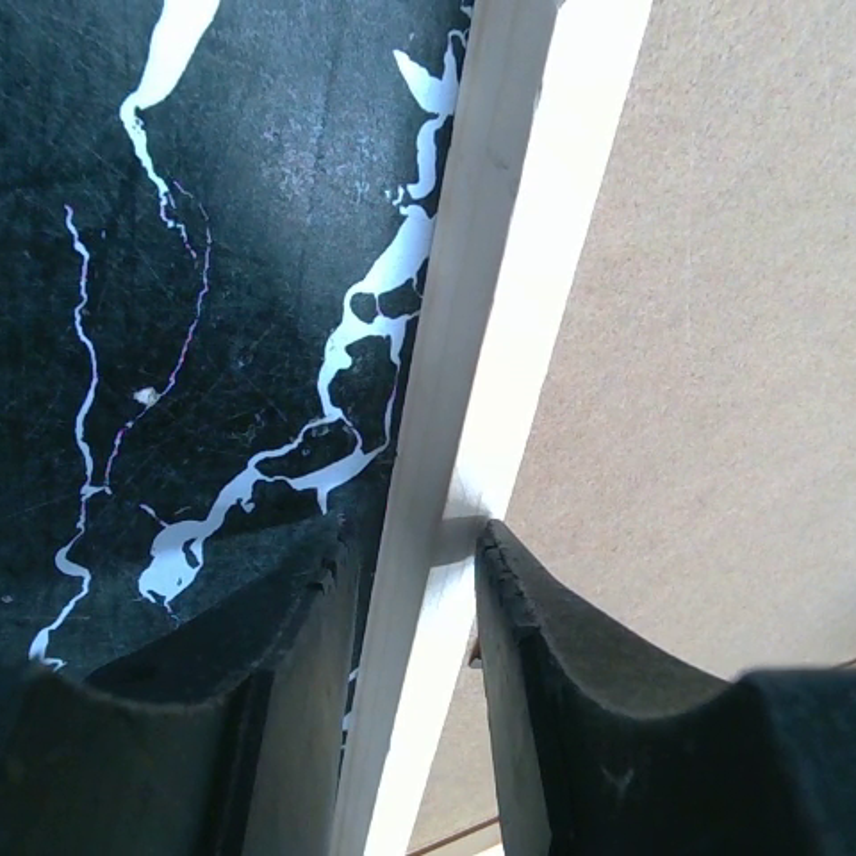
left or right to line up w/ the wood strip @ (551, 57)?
Confirmed: right.

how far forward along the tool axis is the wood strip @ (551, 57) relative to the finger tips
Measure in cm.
I'd say 2.0 cm.

